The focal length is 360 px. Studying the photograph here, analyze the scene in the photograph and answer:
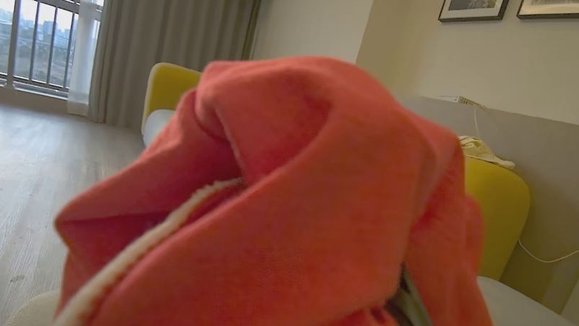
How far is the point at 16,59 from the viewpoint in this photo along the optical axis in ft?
10.375

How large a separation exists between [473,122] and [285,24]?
222.9cm

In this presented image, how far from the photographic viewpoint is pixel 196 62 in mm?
3570

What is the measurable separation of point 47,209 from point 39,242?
0.947 ft

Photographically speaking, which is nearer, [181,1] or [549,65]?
[549,65]

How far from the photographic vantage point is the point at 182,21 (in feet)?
11.328

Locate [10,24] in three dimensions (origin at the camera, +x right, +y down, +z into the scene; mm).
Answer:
(-2106, -1054, 3083)

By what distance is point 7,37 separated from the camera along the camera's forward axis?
3.098 metres

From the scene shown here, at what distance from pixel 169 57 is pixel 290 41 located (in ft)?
3.798

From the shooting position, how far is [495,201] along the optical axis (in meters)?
1.037

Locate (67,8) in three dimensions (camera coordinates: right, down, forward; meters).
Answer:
(-1.757, -1.238, 3.214)

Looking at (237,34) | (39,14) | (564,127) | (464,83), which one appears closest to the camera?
(564,127)

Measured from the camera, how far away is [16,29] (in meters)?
3.111

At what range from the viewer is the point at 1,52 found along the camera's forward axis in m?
3.106

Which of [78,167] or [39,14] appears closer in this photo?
[78,167]

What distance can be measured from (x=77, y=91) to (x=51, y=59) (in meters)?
0.298

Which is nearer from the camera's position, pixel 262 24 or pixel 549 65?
pixel 549 65

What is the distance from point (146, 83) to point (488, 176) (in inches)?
122.92

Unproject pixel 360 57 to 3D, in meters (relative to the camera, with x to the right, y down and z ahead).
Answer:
(0.451, -0.665, 2.248)

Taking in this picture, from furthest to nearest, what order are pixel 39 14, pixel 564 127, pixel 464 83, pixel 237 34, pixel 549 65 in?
pixel 237 34
pixel 39 14
pixel 464 83
pixel 549 65
pixel 564 127

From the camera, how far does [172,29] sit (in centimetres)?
343.1

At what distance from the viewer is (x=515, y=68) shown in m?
1.578

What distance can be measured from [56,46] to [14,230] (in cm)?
244.6
